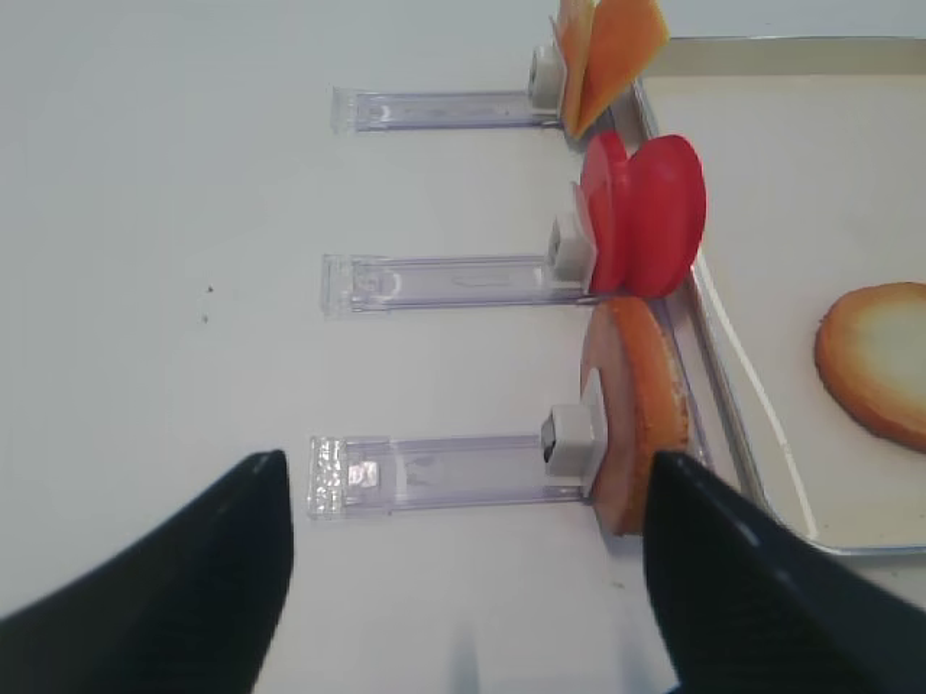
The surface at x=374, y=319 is 0.0 in above the table.
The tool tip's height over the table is 7.9 in.
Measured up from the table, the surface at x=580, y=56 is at 2.4 in.
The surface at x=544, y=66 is 1.5 in above the table.
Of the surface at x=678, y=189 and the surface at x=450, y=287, the surface at x=678, y=189 is higher.
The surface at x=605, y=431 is 2.4 in above the table.
